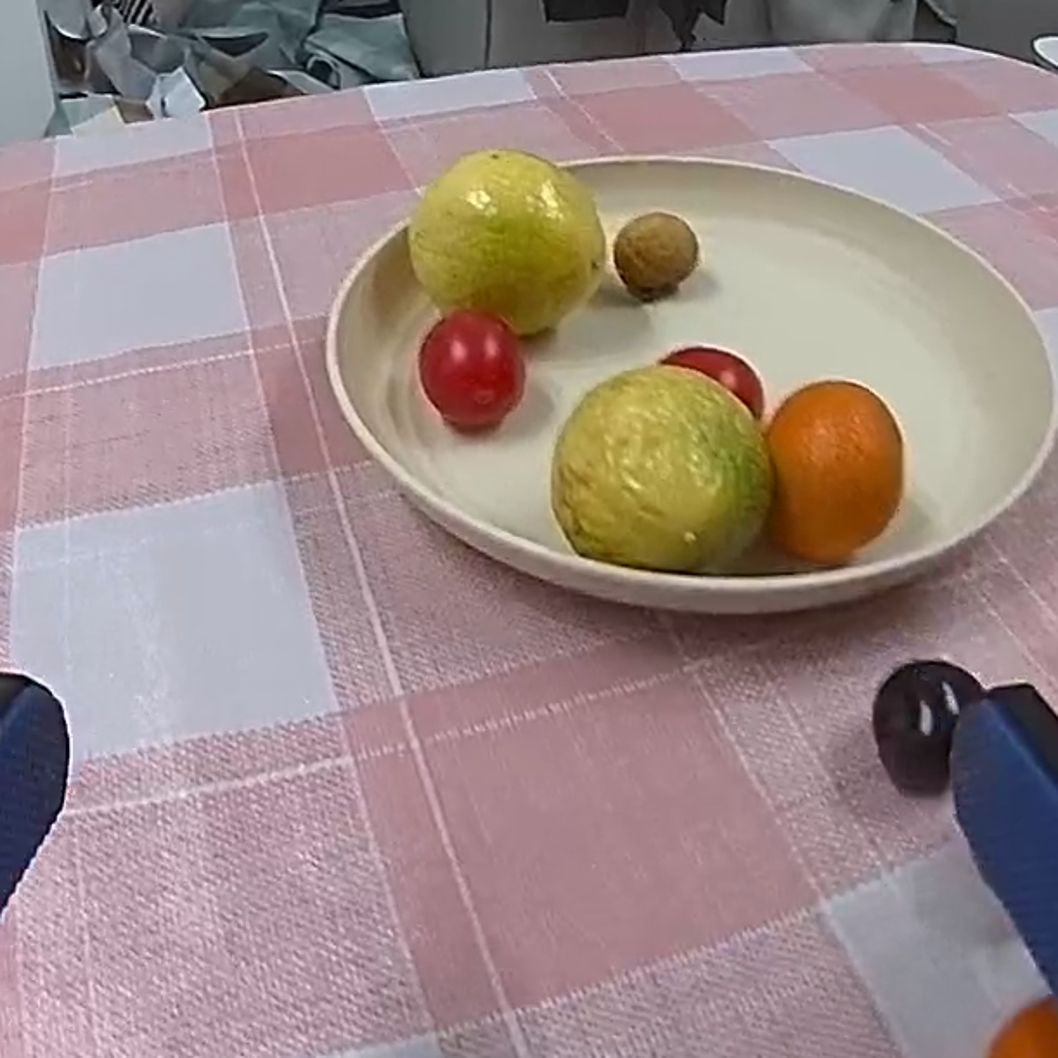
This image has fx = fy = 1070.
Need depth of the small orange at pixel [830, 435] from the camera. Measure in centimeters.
22.2

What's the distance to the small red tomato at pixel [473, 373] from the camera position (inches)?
10.5

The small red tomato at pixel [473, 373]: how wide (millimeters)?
29

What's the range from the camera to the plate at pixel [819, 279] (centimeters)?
33.6

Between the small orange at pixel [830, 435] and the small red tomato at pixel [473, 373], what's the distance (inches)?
3.6

